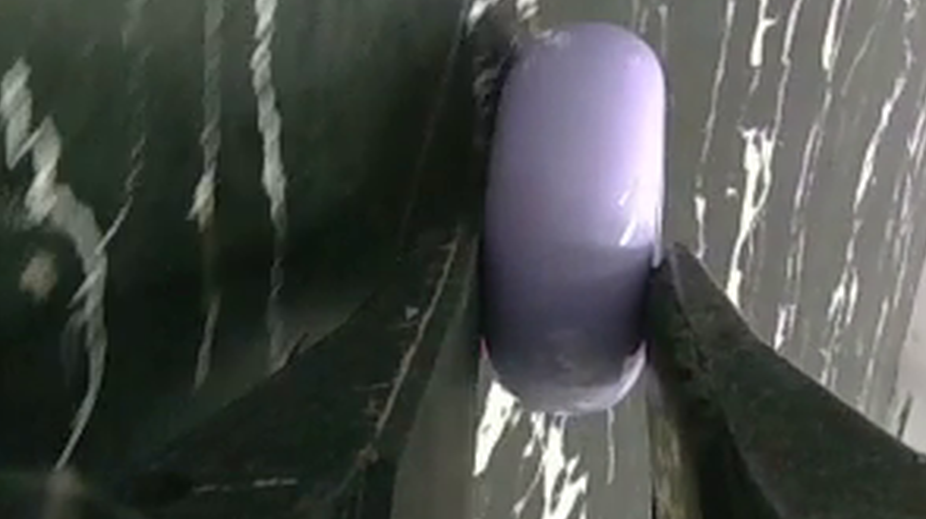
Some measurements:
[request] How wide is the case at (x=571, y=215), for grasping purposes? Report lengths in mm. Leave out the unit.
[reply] 19
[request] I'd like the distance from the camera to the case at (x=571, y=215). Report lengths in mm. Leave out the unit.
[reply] 135
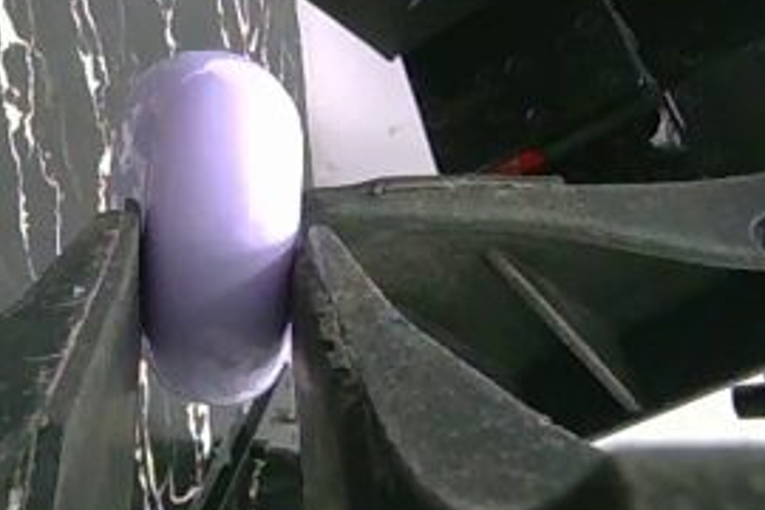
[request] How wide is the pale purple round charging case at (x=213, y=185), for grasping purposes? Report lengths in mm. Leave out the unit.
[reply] 20
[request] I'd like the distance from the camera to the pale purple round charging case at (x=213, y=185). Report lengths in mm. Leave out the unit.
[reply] 138
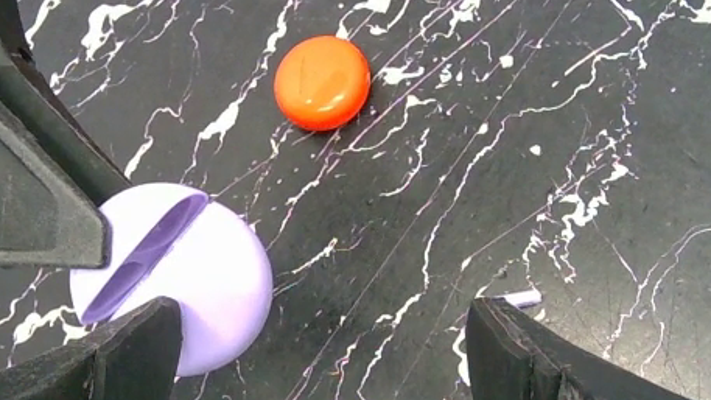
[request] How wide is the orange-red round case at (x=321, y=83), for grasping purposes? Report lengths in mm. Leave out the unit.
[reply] 49
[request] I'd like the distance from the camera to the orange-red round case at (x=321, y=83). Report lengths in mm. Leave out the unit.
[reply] 301
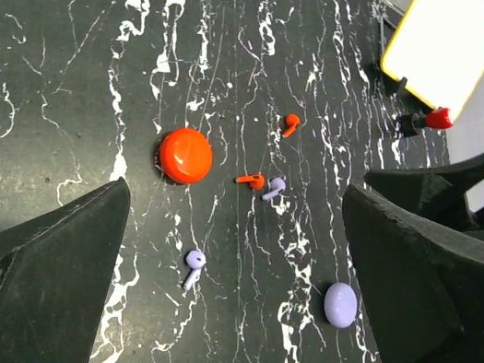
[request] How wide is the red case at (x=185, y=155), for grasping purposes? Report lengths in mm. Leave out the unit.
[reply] 49
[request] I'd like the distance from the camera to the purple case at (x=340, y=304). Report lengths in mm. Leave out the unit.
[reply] 415
